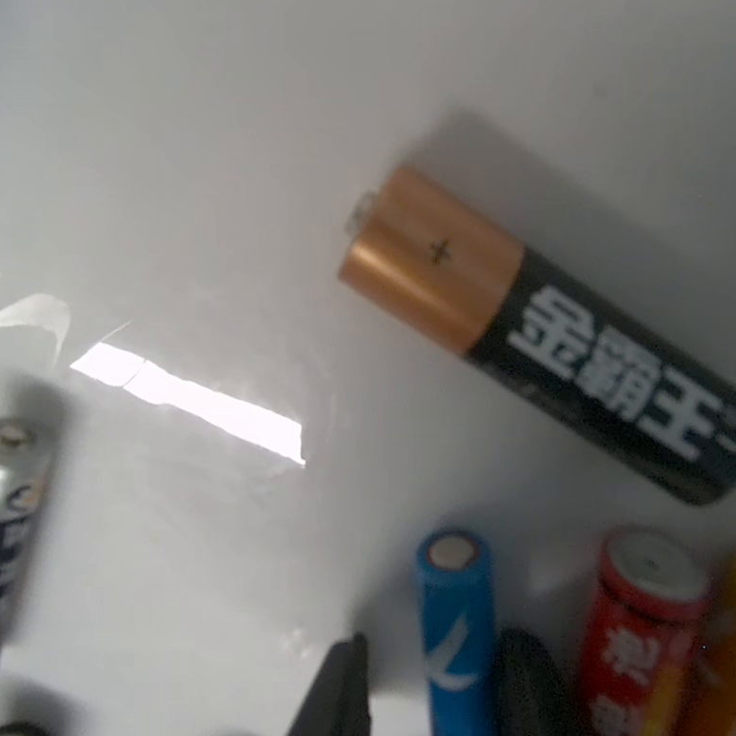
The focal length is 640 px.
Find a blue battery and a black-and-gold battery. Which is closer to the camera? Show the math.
Blue battery: at (455, 557), depth ≈ 8.8 cm
Black-and-gold battery: at (437, 264), depth ≈ 6.4 cm
Comparison: 6.4 < 8.8
Answer: black-and-gold battery
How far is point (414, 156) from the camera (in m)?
0.074
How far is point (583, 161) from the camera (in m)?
0.073
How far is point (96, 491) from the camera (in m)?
0.093
